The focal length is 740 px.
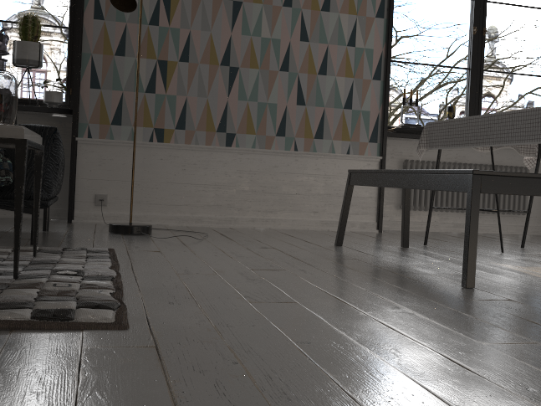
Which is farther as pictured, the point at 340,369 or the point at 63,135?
the point at 63,135

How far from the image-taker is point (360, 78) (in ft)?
18.8

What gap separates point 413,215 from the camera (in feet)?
20.3

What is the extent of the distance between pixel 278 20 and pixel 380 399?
459 centimetres

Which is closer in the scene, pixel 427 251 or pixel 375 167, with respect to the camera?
pixel 427 251

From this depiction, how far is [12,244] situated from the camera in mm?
3640

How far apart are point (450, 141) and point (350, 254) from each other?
37.7 inches

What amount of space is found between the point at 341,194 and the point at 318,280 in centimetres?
291

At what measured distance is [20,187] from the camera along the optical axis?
2.40m

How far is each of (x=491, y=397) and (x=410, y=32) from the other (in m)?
39.0

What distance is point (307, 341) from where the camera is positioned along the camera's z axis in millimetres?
1768

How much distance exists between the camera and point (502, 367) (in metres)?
1.58

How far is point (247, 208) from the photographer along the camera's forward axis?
5575 millimetres

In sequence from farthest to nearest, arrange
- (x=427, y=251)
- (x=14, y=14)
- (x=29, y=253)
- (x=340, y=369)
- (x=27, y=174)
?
(x=14, y=14)
(x=427, y=251)
(x=27, y=174)
(x=29, y=253)
(x=340, y=369)

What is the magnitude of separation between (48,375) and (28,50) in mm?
4165

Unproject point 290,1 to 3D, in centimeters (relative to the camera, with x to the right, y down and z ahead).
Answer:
(15, -153, 558)

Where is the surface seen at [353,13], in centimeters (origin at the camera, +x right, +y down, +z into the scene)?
(64, -147, 569)

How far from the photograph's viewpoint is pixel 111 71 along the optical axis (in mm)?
5323

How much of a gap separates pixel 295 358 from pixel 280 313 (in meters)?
0.52

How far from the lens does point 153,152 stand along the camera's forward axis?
17.7ft

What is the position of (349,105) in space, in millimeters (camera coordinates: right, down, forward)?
(619, -762, 5717)

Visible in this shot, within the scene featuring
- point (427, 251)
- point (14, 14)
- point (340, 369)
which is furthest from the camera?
point (14, 14)

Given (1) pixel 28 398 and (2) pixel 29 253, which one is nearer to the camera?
(1) pixel 28 398
